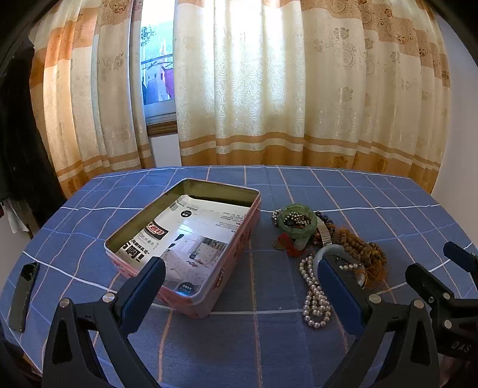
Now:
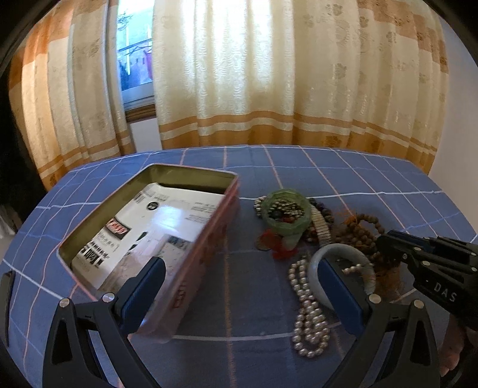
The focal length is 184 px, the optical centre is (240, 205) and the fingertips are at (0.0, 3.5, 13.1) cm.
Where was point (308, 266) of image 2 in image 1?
[313, 261]
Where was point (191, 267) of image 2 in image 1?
[228, 260]
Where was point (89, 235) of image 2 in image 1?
[130, 234]
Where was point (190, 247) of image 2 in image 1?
[225, 246]
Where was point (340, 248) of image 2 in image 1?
[338, 248]
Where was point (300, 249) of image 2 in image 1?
[307, 249]
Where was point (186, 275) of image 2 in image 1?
[224, 265]
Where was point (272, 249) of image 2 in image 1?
[287, 249]
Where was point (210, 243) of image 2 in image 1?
[240, 243]
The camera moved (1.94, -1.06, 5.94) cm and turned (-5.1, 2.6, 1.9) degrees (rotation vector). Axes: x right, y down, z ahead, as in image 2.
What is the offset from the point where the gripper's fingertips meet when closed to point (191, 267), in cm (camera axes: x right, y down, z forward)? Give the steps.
Same point in image 1: (228, 260)
Lens distortion: too large to triangulate
Estimated depth: about 13.8 cm
Right of the camera: about -3.9 cm
Down from the camera: about 5.0 cm
Offset = (right, down, depth) - fingertips = (-3.9, 5.0, 13.8) - (0.0, 3.5, 13.1) = (-3.9, 1.5, 0.7) cm
Between the fingers? maybe
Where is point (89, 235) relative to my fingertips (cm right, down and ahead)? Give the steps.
Same point in image 1: (130, 234)
Lens distortion: too large to triangulate
Estimated depth: about 17.0 cm
Right of the camera: about -18.9 cm
Down from the camera: about 3.7 cm
Offset = (right, down, depth) - fingertips = (-18.9, 3.7, 17.0) - (0.0, 3.5, 13.1) = (-18.9, 0.2, 3.9) cm
Between the fingers? no
